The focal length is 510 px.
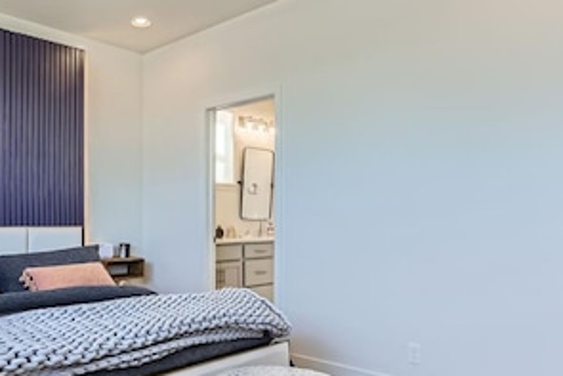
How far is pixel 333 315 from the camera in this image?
11.9 ft

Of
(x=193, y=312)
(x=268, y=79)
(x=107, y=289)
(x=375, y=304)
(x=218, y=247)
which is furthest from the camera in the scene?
(x=218, y=247)

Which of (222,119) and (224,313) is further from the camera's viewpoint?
(222,119)

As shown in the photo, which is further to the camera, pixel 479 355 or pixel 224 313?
pixel 479 355

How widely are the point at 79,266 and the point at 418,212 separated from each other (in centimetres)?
224

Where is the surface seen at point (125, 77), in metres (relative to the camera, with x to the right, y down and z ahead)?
(-1.54, -1.06, 4.83)

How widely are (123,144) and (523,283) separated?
3.39m

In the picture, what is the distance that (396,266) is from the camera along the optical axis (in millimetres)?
3398

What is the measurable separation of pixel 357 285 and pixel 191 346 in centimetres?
162

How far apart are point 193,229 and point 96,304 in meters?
2.10

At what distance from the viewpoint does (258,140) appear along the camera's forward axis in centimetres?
650

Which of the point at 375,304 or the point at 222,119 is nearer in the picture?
the point at 375,304

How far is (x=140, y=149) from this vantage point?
4.86m

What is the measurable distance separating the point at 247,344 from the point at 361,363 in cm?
128

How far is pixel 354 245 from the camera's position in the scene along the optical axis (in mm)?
3567

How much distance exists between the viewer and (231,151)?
6041 mm

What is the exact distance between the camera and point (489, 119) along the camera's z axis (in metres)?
3.18

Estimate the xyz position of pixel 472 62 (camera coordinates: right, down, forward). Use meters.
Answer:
(1.02, -0.69, 3.27)

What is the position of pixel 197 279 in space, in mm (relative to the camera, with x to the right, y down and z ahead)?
(-768, 823, 4401)

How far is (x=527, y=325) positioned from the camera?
2977 mm

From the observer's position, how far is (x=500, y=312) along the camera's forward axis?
3055 mm

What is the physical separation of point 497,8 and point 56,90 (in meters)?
3.17

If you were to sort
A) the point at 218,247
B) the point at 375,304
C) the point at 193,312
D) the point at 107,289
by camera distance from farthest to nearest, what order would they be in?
the point at 218,247 > the point at 375,304 > the point at 107,289 > the point at 193,312
